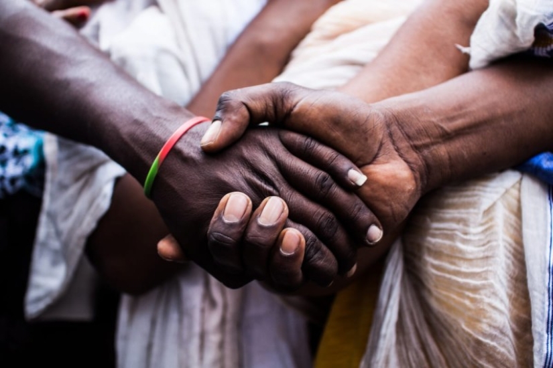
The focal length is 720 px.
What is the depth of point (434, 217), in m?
0.532
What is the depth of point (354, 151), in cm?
48.5
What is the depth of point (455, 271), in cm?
50.2
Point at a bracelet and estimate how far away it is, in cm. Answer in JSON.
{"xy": [167, 150], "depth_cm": 49.5}
